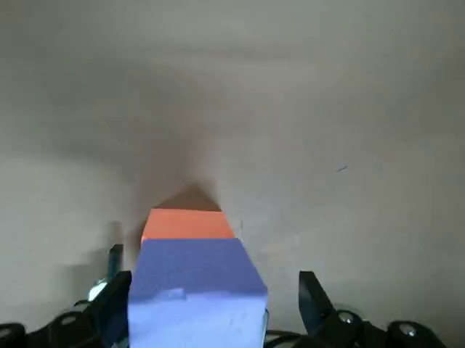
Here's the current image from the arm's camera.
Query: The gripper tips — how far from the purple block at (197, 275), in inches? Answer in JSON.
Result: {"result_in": 1.6}
